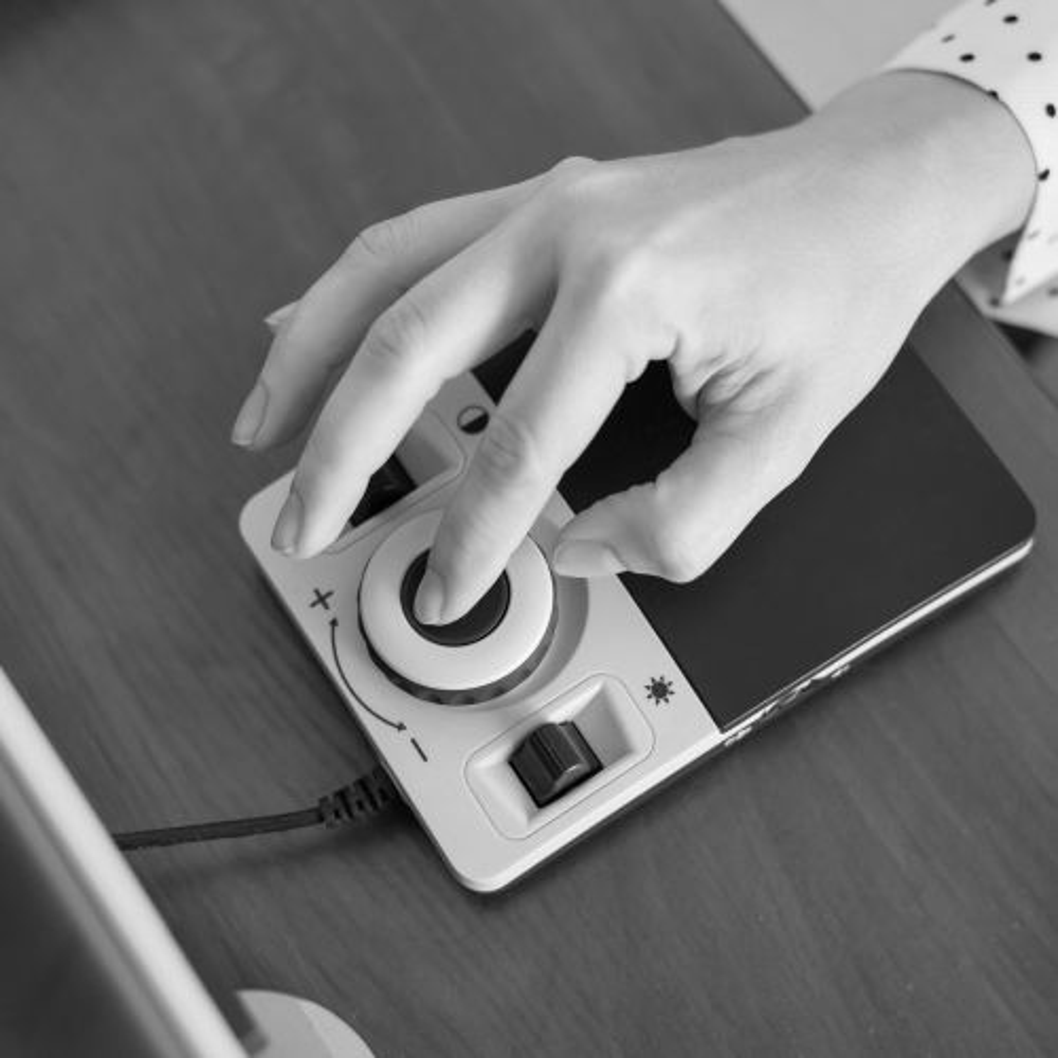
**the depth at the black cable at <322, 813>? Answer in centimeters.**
Around 43cm.

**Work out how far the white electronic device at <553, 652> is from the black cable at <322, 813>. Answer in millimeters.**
Looks like 59mm.

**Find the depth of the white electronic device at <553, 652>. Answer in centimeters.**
Around 44cm.

